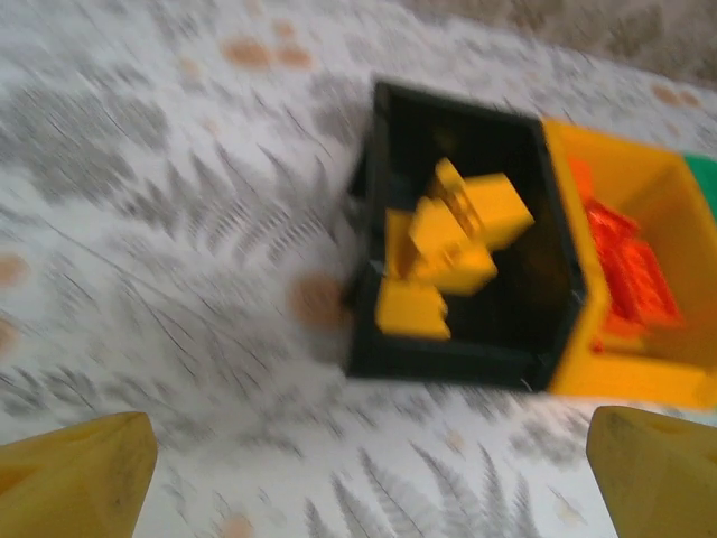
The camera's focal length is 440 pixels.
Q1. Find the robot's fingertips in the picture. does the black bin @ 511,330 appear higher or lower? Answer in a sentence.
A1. In the picture, the black bin @ 511,330 appears higher than the robot's fingertips.

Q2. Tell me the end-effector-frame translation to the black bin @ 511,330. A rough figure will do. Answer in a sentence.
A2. The hand-frame displacement from the fingertips to the black bin @ 511,330 is 9 cm to the right, 8 cm down and 16 cm forward.

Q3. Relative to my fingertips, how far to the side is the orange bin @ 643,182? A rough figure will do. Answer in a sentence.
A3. The horizontal offset in the image from the tool tip to the orange bin @ 643,182 is 22 cm to the right.

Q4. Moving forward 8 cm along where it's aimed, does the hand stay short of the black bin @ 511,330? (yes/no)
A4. yes

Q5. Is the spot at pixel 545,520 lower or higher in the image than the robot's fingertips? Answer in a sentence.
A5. In the image, the spot at pixel 545,520 appears lower than the robot's fingertips.

